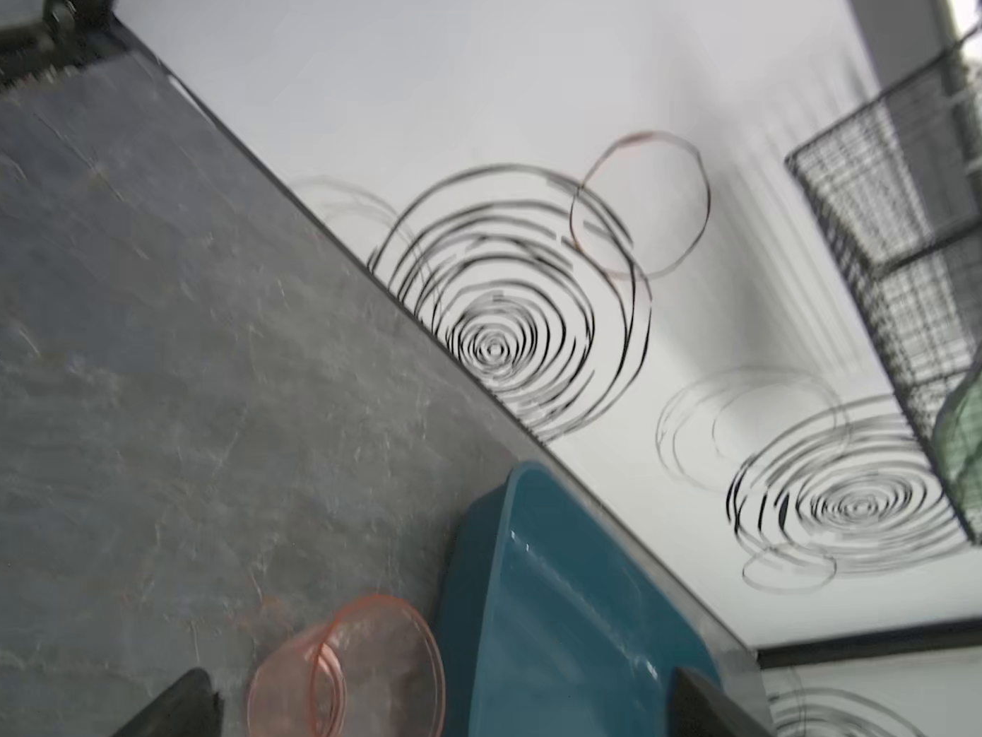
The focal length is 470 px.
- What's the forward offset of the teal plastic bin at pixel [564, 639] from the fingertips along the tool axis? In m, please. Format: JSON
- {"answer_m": 0.238}
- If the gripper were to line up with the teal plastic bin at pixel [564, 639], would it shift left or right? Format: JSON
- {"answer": "right"}
